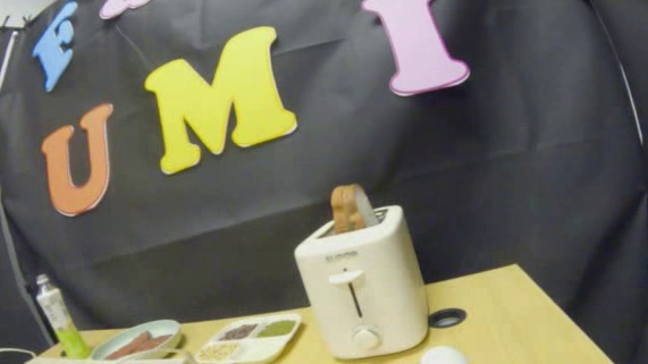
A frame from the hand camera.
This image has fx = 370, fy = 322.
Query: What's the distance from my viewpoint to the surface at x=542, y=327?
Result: About 33.2 cm
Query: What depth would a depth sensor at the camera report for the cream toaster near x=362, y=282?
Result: About 37.3 cm
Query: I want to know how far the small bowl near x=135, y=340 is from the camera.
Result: About 61.1 cm
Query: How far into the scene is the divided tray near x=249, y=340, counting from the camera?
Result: About 52.0 cm
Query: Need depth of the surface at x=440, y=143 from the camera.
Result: About 70.8 cm
